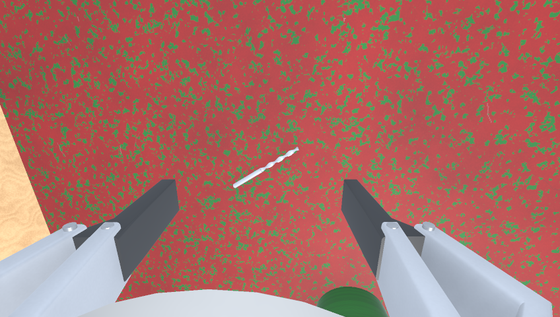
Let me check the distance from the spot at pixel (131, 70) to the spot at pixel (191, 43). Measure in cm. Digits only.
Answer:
5.0
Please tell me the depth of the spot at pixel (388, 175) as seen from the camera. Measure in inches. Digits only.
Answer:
6.8
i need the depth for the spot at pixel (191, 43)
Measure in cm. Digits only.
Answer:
16.7
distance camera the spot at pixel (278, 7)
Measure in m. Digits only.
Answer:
0.153
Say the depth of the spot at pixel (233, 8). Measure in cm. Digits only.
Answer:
15.7
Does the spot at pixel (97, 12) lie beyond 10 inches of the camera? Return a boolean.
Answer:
false
